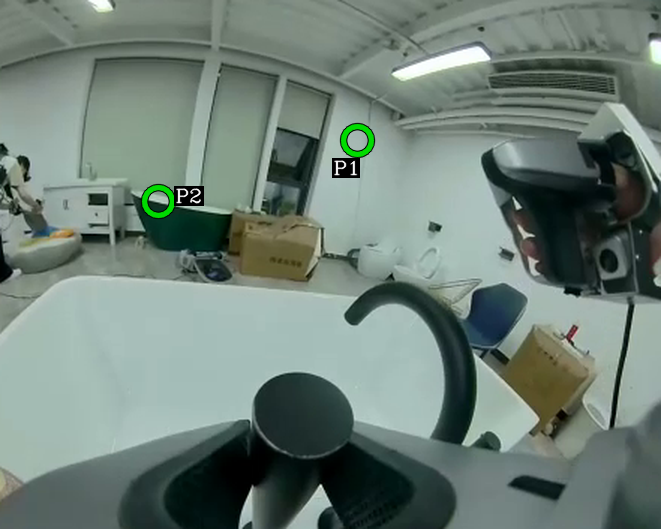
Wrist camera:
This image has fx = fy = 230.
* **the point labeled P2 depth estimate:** 2.07 meters
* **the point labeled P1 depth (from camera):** 3.54 meters
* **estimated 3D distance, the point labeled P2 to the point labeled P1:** 2.99 meters
